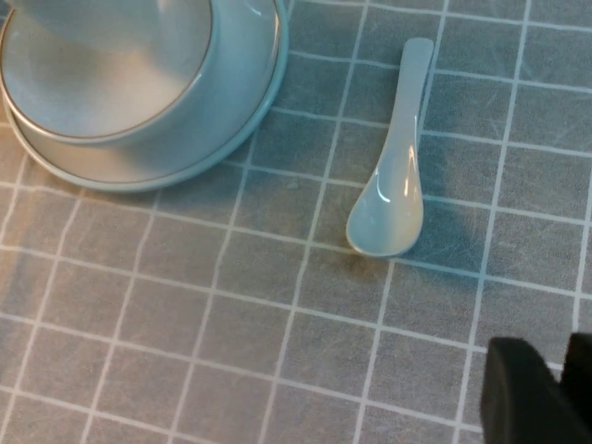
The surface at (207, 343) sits 31.7 centimeters from the camera.
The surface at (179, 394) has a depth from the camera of 31.2 centimeters.
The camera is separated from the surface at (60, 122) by 31.8 centimeters.
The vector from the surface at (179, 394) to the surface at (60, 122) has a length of 16.2 centimeters.
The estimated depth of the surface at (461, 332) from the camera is 29.1 centimeters.
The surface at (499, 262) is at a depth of 29.7 centimeters.
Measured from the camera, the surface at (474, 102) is 32.5 centimeters away.
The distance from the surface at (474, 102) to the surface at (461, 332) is 13.5 centimeters.
